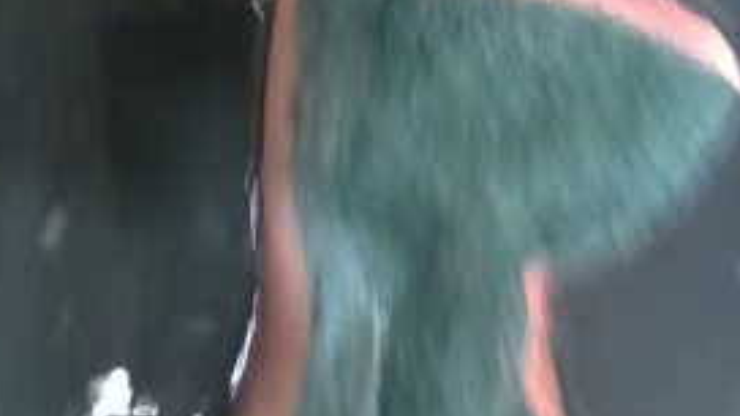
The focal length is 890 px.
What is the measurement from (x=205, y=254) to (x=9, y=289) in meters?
0.03

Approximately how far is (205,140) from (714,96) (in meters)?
0.06

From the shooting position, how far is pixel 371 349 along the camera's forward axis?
10.2 centimetres

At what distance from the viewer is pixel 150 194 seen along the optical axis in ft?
0.39

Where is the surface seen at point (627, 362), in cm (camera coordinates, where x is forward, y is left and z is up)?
(13.3, -3.9, -2.3)

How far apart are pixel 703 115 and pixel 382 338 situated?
43 mm

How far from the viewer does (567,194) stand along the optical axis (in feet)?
0.30

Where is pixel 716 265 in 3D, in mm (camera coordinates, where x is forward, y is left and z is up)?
(127, -50, -8)

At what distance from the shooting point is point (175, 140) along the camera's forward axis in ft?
0.38

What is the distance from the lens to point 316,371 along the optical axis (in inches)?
4.19

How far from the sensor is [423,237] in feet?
0.31

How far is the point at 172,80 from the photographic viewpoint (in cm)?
11.3

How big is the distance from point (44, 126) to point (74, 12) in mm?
16

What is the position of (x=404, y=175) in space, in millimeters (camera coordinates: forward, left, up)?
(92, -4, 3)

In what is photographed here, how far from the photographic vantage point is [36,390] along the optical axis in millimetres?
130

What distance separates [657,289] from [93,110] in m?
0.08

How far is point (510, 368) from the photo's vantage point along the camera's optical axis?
3.88 inches
